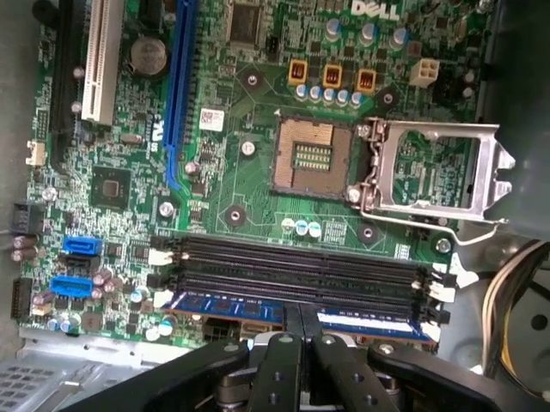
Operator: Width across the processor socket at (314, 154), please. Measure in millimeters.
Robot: 40 mm, roughly.
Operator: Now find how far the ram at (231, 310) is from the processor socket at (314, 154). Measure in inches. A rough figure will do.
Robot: ~4 in
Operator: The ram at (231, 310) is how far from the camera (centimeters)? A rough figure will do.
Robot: Maybe 17 cm.
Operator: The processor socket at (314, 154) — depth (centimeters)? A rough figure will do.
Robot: Estimated at 19 cm.
